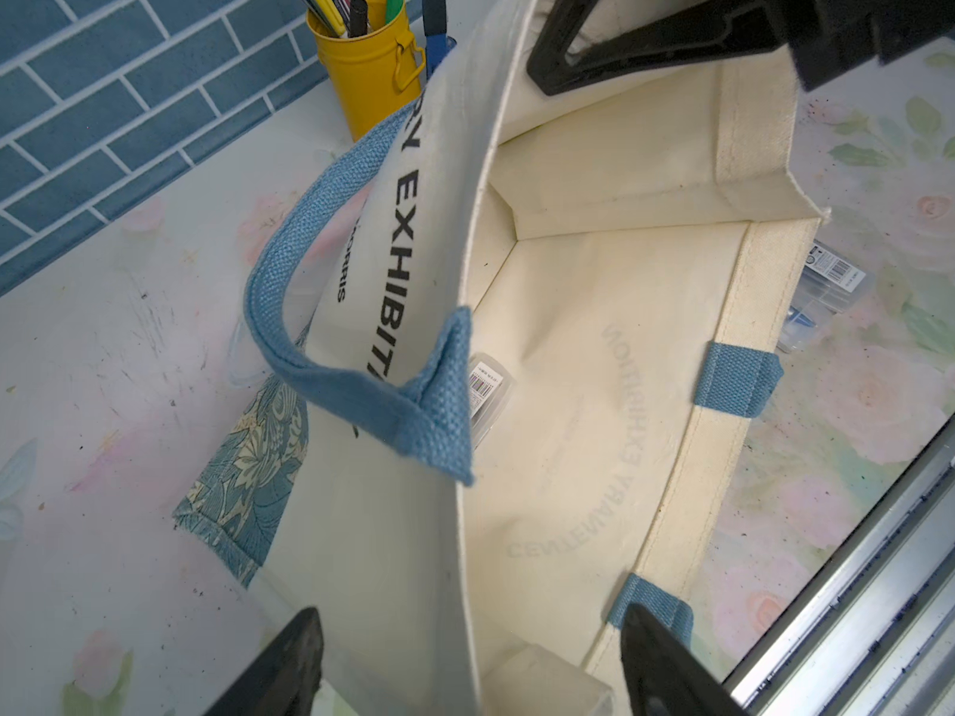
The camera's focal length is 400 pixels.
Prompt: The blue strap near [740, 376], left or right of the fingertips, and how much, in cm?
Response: right: 15.8 centimetres

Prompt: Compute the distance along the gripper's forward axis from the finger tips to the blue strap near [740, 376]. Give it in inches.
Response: around 5.8 inches

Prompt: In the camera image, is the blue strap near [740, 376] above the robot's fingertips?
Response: yes

